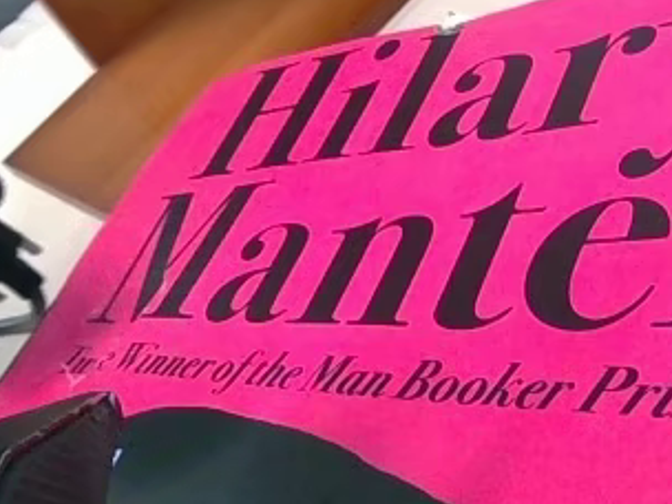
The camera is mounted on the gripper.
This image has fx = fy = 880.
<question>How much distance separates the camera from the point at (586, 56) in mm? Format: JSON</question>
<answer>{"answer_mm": 160}</answer>
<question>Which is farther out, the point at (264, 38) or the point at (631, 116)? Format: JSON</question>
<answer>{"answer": "point at (264, 38)"}</answer>
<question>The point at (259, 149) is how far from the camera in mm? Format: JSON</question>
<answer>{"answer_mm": 211}</answer>
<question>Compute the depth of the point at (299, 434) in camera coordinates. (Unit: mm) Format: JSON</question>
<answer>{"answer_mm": 139}</answer>
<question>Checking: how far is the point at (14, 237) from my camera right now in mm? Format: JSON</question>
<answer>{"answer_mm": 281}</answer>
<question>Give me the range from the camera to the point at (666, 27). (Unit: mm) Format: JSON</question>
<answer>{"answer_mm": 153}</answer>
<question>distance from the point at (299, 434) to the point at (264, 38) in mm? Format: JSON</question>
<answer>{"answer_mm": 259}</answer>
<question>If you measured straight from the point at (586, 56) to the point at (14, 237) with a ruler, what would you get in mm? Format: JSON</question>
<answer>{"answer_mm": 194}</answer>
